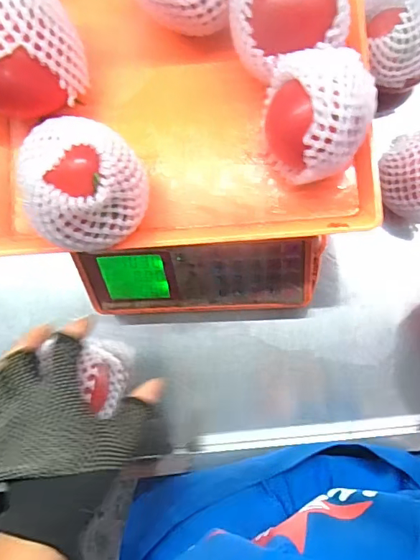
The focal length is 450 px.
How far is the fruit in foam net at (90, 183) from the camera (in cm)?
30.9
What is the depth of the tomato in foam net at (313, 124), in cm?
31.3
